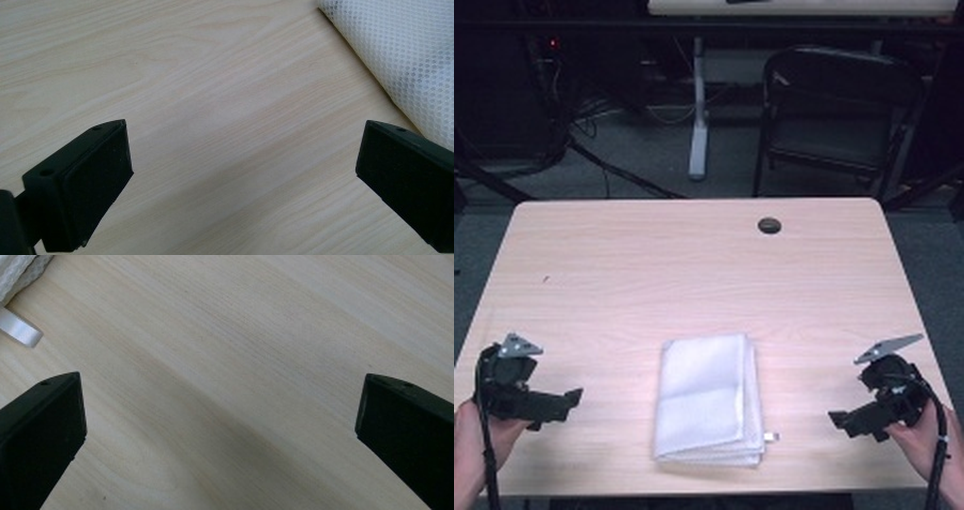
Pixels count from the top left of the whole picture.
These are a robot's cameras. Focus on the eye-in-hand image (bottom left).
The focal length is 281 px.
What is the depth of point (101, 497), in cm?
14.3
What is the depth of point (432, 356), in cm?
14.4
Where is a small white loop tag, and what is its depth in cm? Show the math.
Location: (17, 328)
Opposite edges: (10, 335), (22, 317)
Size in the image = √((22 − 10)² + (335 − 317)²) = 22 px
Actual size ≈ 1.3 cm
Distance from the camera = focal length × actual size ÷ size in the image = 281 × 1.3 ÷ 22 = 16.6 cm
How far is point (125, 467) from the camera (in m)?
0.145
